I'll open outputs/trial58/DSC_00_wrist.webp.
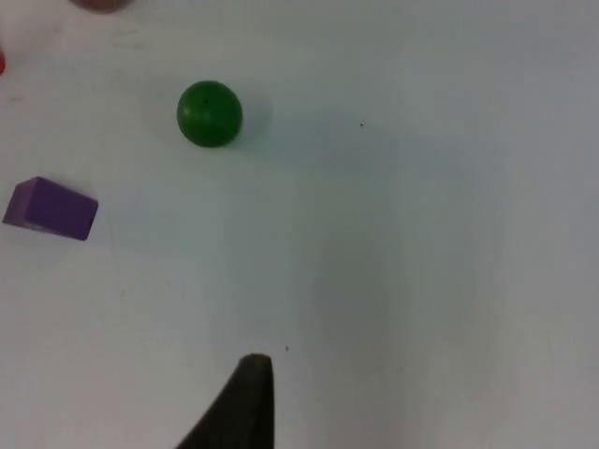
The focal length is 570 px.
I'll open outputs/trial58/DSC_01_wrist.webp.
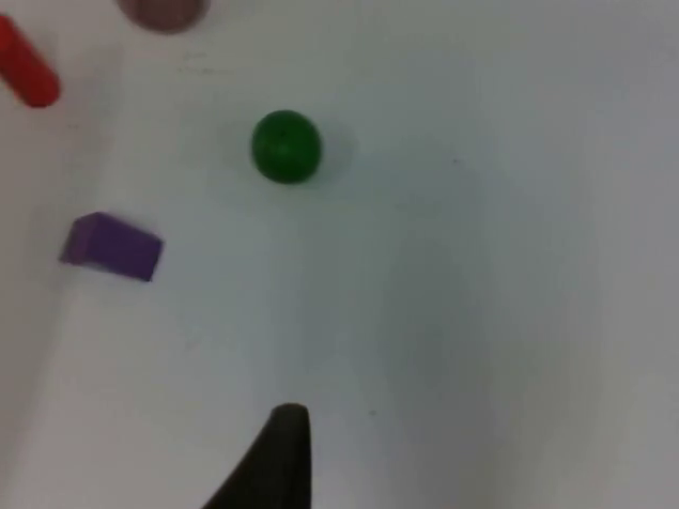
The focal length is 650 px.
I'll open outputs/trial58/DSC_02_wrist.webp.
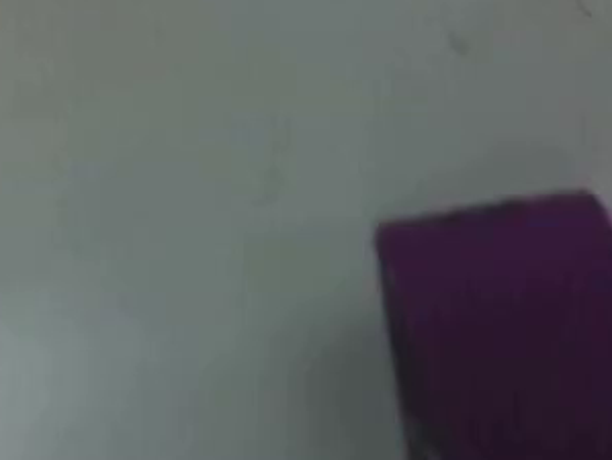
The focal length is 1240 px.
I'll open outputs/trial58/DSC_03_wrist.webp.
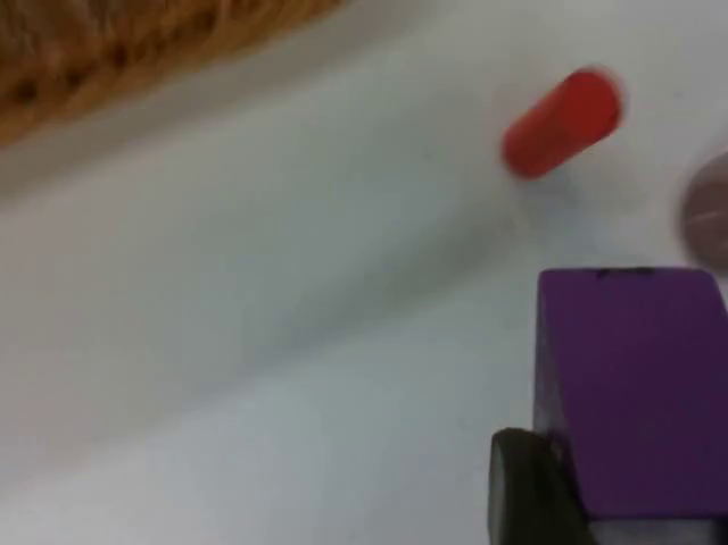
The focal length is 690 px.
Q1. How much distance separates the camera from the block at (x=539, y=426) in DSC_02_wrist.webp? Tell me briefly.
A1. Somewhere near 13.8 cm.

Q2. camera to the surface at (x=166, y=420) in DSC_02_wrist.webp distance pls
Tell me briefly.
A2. Depth: 15.6 cm.

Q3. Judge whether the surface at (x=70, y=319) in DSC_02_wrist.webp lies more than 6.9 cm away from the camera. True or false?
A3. True

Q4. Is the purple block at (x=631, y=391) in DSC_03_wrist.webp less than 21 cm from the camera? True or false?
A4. True

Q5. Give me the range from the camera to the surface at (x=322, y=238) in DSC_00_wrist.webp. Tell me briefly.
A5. Maybe 38.9 cm.

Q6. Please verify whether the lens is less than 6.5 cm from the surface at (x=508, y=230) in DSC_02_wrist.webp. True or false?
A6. False

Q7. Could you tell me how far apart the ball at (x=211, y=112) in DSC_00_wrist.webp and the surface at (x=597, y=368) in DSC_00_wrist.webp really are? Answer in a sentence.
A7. It's about 29.8 cm.

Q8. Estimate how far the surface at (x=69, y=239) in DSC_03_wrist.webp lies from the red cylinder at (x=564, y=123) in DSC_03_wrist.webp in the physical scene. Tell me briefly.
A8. Around 21.2 cm, point to point.

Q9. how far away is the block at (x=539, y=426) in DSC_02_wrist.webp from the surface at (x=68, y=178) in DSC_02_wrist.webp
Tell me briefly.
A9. Approximately 6.3 cm.

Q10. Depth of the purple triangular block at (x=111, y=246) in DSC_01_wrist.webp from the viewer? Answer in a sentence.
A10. The camera is 38.0 cm from the purple triangular block at (x=111, y=246) in DSC_01_wrist.webp.

